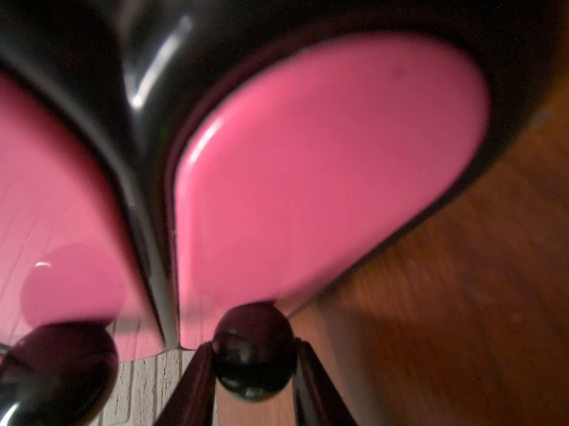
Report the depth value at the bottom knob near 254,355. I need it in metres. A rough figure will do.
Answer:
0.08 metres, roughly.
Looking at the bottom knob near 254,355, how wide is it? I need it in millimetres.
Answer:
It measures about 27 millimetres.
